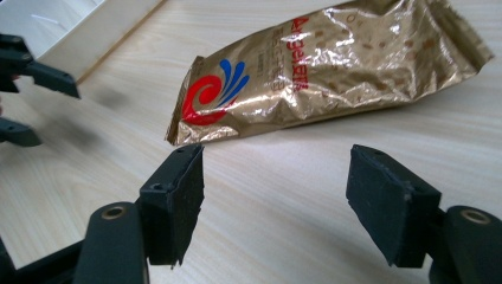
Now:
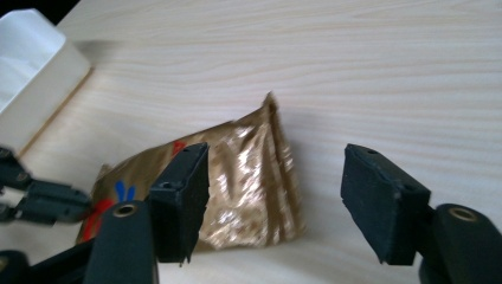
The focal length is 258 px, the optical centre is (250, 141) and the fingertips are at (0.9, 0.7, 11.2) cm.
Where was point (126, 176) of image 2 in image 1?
[232, 55]
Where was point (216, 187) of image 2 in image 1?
[346, 54]
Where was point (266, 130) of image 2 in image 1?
out of view
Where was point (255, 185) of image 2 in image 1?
[400, 45]
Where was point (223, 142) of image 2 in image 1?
[356, 12]
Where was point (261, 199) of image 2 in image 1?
[407, 58]
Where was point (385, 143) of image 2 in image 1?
out of view
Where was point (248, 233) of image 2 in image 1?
[391, 89]
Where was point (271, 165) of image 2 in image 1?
[424, 22]
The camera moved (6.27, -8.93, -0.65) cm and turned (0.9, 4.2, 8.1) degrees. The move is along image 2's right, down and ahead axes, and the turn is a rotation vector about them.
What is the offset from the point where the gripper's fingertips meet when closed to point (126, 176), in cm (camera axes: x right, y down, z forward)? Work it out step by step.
Same point in image 1: (232, 55)
Lens distortion: small
With the camera's turn undone = (232, 55) rotated by (-0.9, -4.2, -8.1) degrees = (201, 63)
Parallax in y = 63 - 176 = -113 px
Pixels from centre = 63 - 141 = -78 px
Depth = (focal length * move down - pixels from centre * move ahead) / parallax = (258 * (-8.93) - (-78) * (-0.65)) / (-113) = (-2303.94 - 50.7) / (-113) = -2354.64 / (-113) = 20.8 cm
Right of the camera = (x - centre x) * depth / focal length = (126 - 250) * 20.8 / 258 = -10.0 cm
Down from the camera = (y - centre y) * depth / focal length = (176 - 141) * 20.8 / 258 = 2.8 cm
Offset = (right, down, depth) - fingertips = (-10.0, 2.8, 20.8) - (0.9, 0.7, 11.2) = (-10.9, 2.1, 9.6) cm
Between the fingers? no
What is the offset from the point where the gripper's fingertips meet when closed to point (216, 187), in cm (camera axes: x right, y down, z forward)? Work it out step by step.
Same point in image 1: (346, 54)
Lens distortion: small
With the camera's turn undone = (346, 54) rotated by (-0.9, -4.2, -8.1) degrees = (312, 49)
Parallax in y = 49 - 187 = -138 px
Pixels from centre = 49 - 141 = -92 px
Depth = (focal length * move down - pixels from centre * move ahead) / parallax = (258 * (-8.93) - (-92) * (-0.65)) / (-138) = (-2303.94 - 59.8) / (-138) = -2363.74 / (-138) = 17.1 cm
Right of the camera = (x - centre x) * depth / focal length = (216 - 250) * 17.1 / 258 = -2.3 cm
Down from the camera = (y - centre y) * depth / focal length = (187 - 141) * 17.1 / 258 = 3.0 cm
Offset = (right, down, depth) - fingertips = (-2.3, 3.0, 17.1) - (0.9, 0.7, 11.2) = (-3.2, 2.3, 5.9) cm
Between the fingers? no
